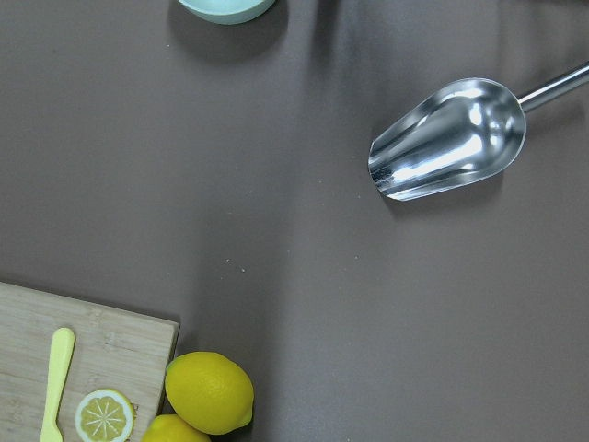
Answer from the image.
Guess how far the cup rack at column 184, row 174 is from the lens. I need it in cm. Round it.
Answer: This image doesn't seem to have a cup rack in it.
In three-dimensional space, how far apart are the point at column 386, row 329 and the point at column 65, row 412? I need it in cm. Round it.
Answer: roughly 33 centimetres
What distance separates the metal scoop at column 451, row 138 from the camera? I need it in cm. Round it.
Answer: The metal scoop at column 451, row 138 sits about 42 centimetres away.
